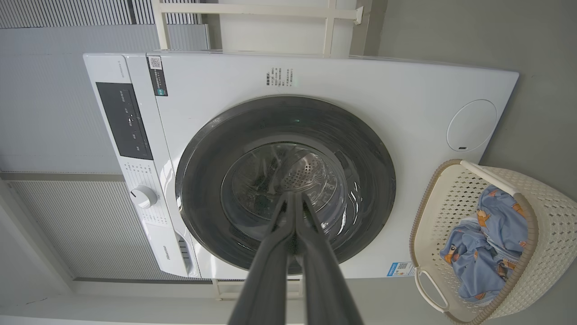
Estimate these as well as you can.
the white rotary knob near (144, 196) how wide
Give it in cm. Answer in a sentence.
The estimated width of the white rotary knob near (144, 196) is 5.0 cm.
